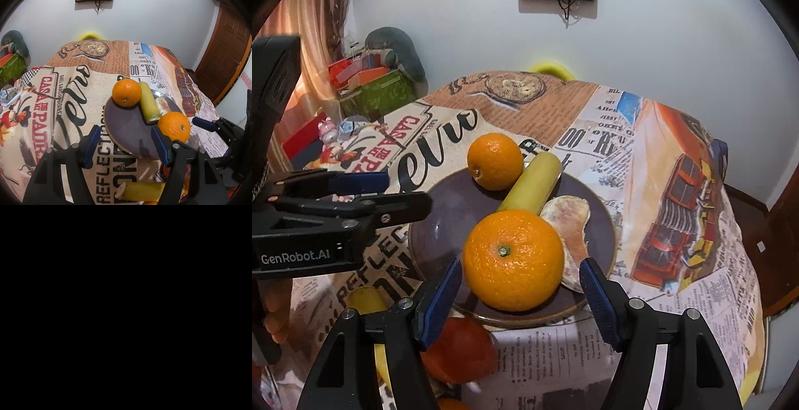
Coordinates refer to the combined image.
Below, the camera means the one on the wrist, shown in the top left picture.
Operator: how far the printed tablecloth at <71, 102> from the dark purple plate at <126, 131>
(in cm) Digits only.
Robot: 13.2
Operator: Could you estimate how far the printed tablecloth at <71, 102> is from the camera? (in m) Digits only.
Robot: 0.187
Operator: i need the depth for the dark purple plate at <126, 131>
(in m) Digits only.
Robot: 0.181
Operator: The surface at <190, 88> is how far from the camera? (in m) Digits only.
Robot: 0.333
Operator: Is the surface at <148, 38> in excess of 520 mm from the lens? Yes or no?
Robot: Yes.
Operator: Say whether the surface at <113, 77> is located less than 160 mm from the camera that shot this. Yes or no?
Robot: No.
